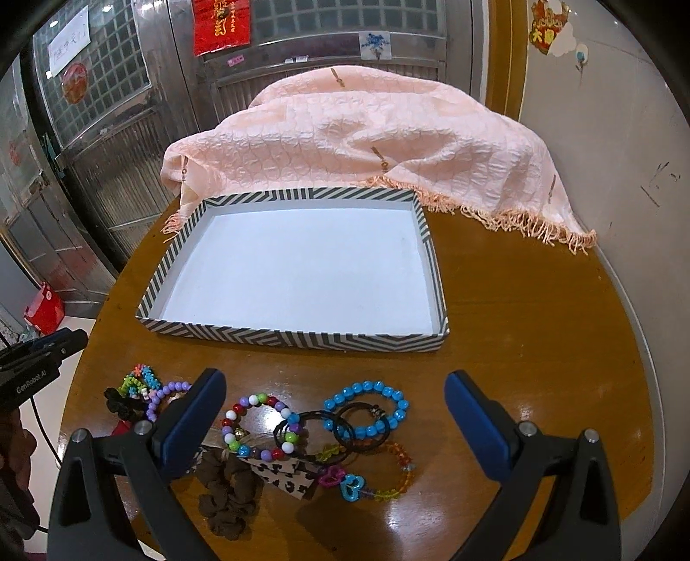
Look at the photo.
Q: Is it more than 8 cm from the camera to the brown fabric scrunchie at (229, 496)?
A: Yes
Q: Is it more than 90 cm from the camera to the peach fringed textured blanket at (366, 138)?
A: No
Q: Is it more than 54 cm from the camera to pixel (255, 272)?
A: No
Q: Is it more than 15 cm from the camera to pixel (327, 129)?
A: Yes
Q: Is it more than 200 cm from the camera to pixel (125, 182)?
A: No
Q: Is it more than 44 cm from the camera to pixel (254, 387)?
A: No
